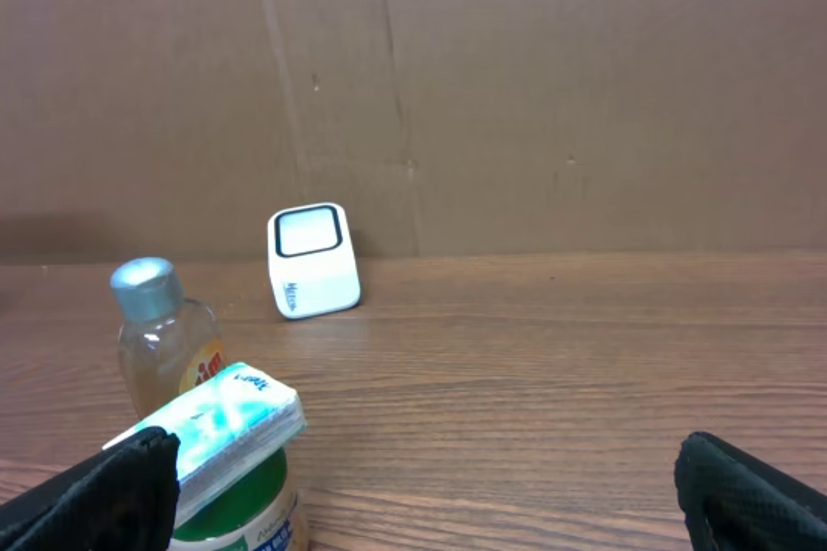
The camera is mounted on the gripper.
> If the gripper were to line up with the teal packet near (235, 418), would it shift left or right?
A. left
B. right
A
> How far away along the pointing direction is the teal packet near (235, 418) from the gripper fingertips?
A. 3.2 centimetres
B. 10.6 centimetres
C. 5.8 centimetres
B
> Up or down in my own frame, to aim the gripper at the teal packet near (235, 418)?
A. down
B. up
A
